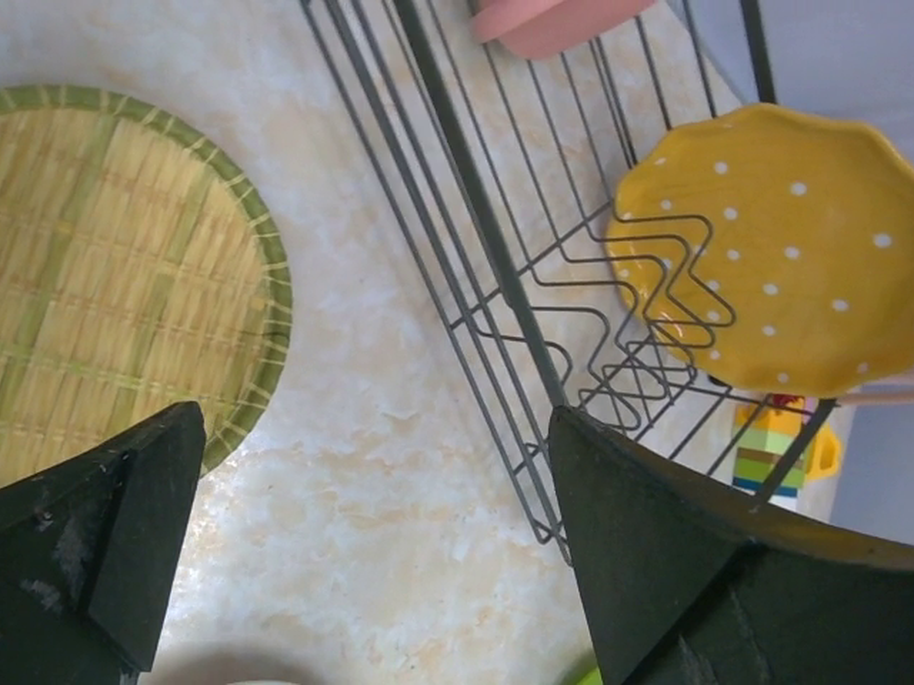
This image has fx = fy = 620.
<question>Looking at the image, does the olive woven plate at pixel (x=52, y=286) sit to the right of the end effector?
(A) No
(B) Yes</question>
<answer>(A)</answer>
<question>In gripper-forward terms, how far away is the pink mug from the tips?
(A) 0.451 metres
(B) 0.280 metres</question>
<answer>(B)</answer>
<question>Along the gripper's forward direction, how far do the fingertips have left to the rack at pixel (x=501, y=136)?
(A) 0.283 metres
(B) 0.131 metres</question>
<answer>(A)</answer>
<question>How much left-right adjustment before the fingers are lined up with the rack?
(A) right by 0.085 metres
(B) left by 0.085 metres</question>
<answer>(A)</answer>
